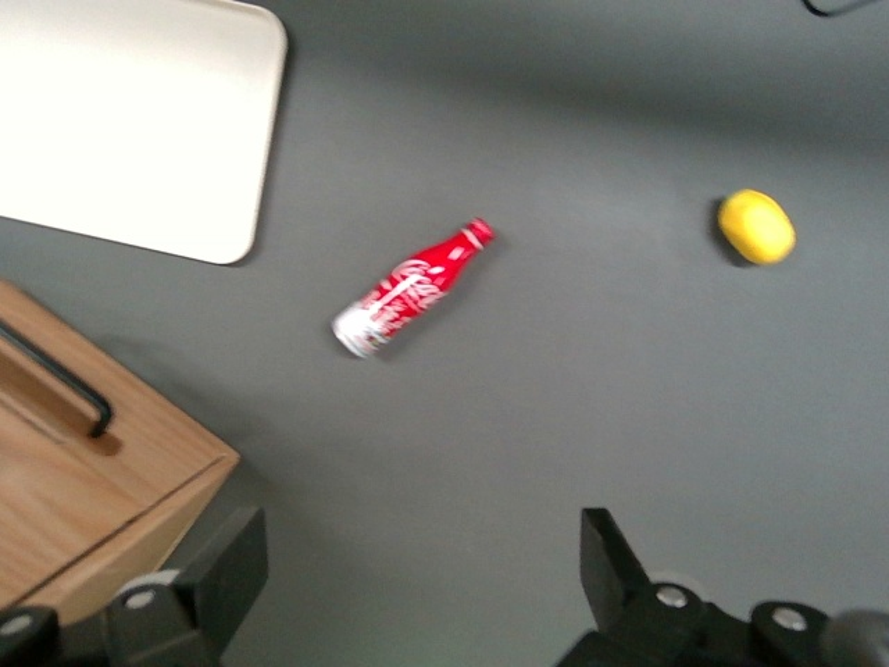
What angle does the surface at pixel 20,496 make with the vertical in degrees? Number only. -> 6
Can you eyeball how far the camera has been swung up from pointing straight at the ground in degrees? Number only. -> 7
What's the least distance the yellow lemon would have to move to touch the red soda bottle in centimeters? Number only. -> 23.8
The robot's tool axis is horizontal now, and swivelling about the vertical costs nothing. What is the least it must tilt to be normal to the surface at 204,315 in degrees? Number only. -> 90
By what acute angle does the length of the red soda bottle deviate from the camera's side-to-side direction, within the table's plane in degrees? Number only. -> 40
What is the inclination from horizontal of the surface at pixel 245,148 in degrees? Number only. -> 0
